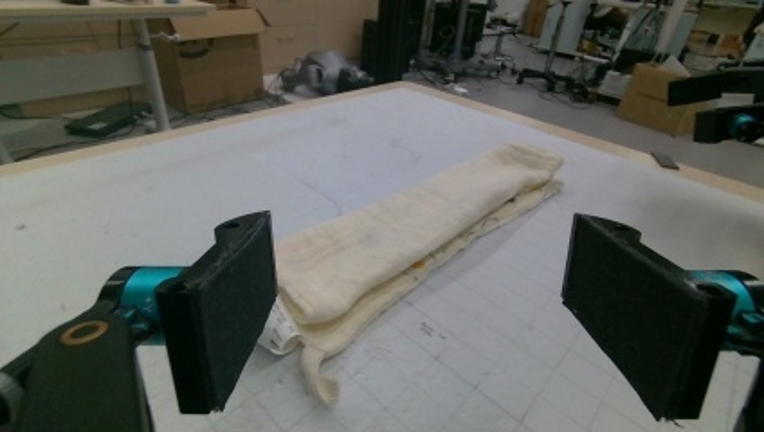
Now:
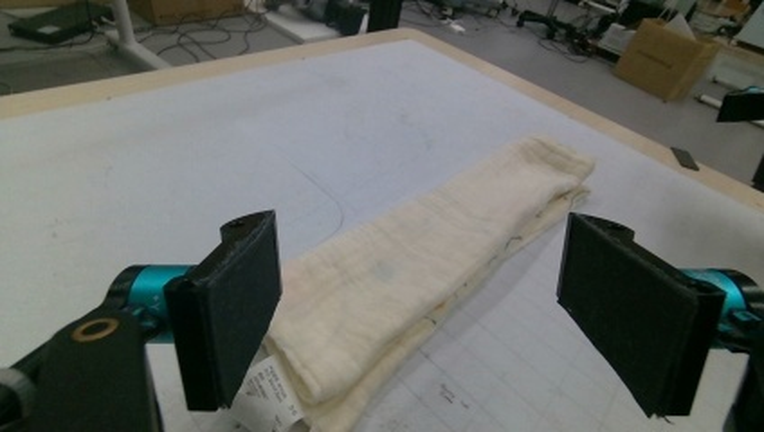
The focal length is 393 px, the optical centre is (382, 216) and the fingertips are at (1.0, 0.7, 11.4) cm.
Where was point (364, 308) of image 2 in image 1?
[353, 265]
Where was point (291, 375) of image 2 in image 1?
[290, 306]
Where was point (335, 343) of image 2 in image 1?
[328, 289]
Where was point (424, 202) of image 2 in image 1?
[407, 193]
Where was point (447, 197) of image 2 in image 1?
[428, 189]
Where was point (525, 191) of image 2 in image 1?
[497, 181]
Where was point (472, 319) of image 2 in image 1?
[451, 278]
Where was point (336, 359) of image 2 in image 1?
[327, 296]
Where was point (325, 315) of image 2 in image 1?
[320, 272]
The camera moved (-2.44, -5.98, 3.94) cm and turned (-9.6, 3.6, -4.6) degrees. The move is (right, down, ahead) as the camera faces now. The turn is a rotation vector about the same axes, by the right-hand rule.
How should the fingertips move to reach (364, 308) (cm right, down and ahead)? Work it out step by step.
In image 1: (353, 265)
Lens distortion: small
Corrected for the turn = (353, 265) rotated by (9.6, -3.6, 4.6) degrees = (327, 196)
Disparity in y = 196 − 308 = -112 px
Pixels from centre = 196 − 216 = -20 px
Depth = (focal length × move down − pixels from centre × move ahead) ÷ disparity = (393 × (-5.98) − (-20) × 3.94) ÷ (-112) = (-2350.14 − (-78.8)) ÷ (-112) = -2271.34 ÷ (-112) = 20.3 cm
Right of the camera = (x − centre x) × depth ÷ focal length = (364 − 382) × 20.3 ÷ 393 = -0.9 cm
Down from the camera = (y − centre y) × depth ÷ focal length = (308 − 216) × 20.3 ÷ 393 = 4.8 cm
Offset = (right, down, depth) − fingertips = (-0.9, 4.8, 20.3) − (1.0, 0.7, 11.4) = (-1.9, 4.1, 8.9) cm
Is that point where the fingertips would close? no
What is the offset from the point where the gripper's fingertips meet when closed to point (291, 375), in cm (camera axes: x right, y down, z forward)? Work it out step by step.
In image 1: (290, 306)
Lens distortion: small
Corrected for the turn = (290, 306) rotated by (9.6, -3.6, 4.6) degrees = (262, 231)
Disparity in y = 231 − 375 = -144 px
Pixels from centre = 231 − 216 = 15 px
Depth = (focal length × move down − pixels from centre × move ahead) ÷ disparity = (393 × (-5.98) − 15 × 3.94) ÷ (-144) = (-2350.14 − 59.1) ÷ (-144) = -2409.24 ÷ (-144) = 16.7 cm
Right of the camera = (x − centre x) × depth ÷ focal length = (291 − 382) × 16.7 ÷ 393 = -3.9 cm
Down from the camera = (y − centre y) × depth ÷ focal length = (375 − 216) × 16.7 ÷ 393 = 6.8 cm
Offset = (right, down, depth) − fingertips = (-3.9, 6.8, 16.7) − (1.0, 0.7, 11.4) = (-4.9, 6.1, 5.3) cm
Is that point where the fingertips would close? no
